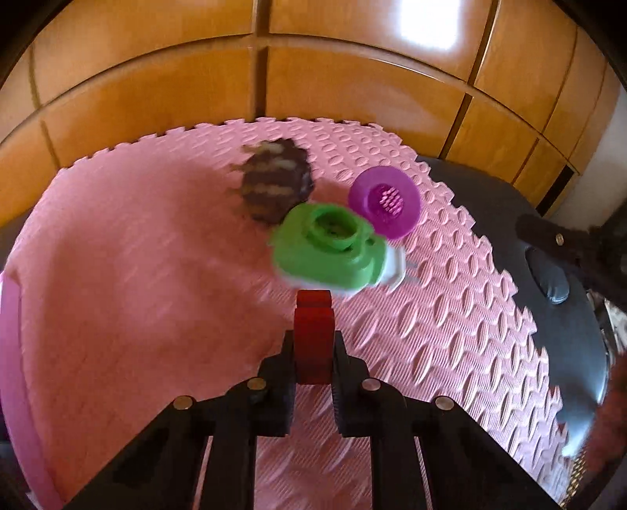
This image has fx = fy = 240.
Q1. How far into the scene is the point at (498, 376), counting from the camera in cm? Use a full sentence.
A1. By my estimate, the point at (498, 376) is 12.9 cm from the camera.

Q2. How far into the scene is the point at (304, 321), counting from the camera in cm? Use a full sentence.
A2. By my estimate, the point at (304, 321) is 9.5 cm from the camera.

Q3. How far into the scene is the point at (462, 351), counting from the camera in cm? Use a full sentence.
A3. By my estimate, the point at (462, 351) is 14.0 cm from the camera.

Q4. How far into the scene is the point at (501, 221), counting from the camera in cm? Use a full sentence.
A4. By my estimate, the point at (501, 221) is 28.1 cm from the camera.

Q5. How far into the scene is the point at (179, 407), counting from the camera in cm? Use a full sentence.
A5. By my estimate, the point at (179, 407) is 6.2 cm from the camera.

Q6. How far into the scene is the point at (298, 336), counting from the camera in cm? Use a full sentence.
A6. By my estimate, the point at (298, 336) is 9.6 cm from the camera.

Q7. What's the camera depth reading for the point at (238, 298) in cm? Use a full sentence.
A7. The distance from the camera to the point at (238, 298) is 14.2 cm.

